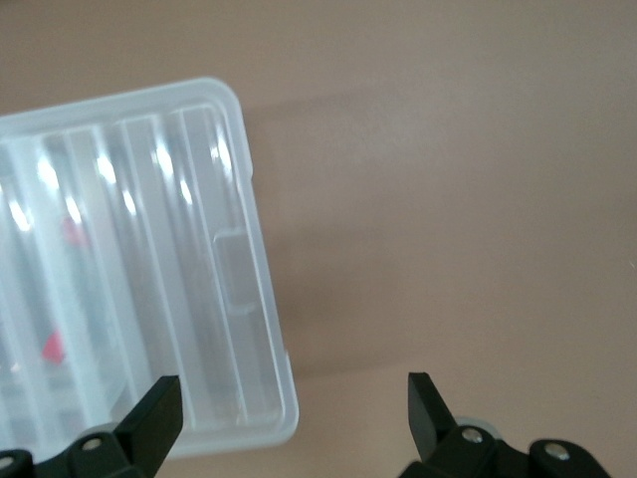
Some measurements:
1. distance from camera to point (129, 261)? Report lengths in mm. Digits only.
444
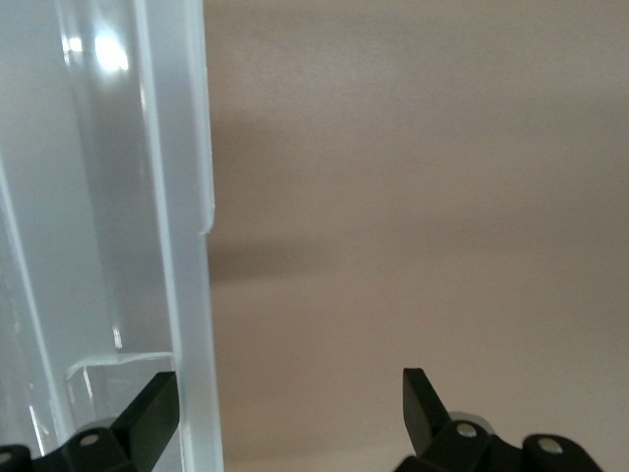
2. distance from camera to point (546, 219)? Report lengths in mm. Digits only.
351
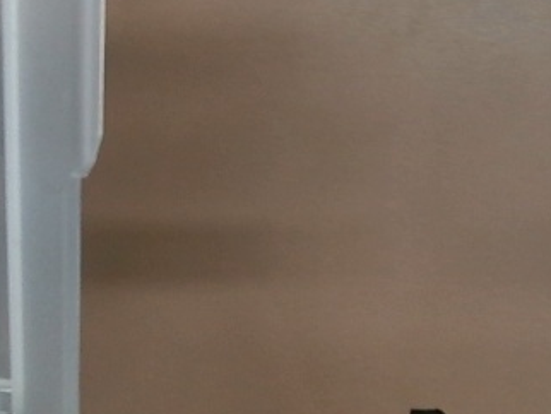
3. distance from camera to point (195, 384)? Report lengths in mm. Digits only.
337
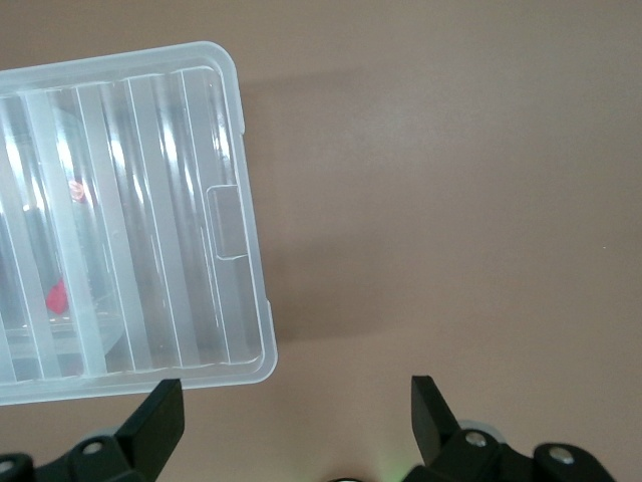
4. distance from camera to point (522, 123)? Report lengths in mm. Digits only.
583
